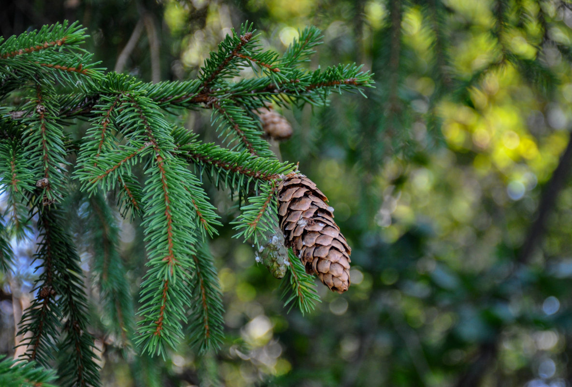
| the pine cone at (313, 231) width (real) (inches) | 1.6 |
| the pine cone at (313, 231) length (inches) | 3.8 |
| nearer of the pine cone at (313, 231) and the spruce branch at (110, 269) | pine cone |
| the conifer branch at (43, 303) span across (inches) | 1.0 |
| the spruce branch at (110, 269) width (inches) | 1.3 |
